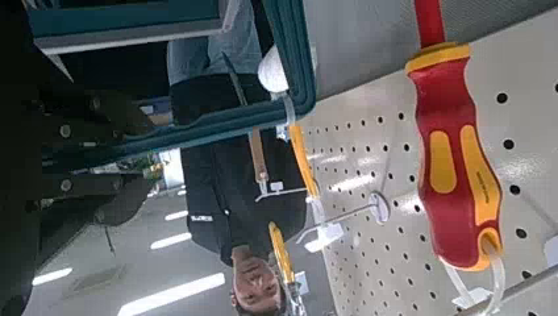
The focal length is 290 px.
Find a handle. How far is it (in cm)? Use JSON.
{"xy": [459, 191], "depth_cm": 11.6}
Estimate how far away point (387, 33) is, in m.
0.291
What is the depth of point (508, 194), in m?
0.181
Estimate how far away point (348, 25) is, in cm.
35.0
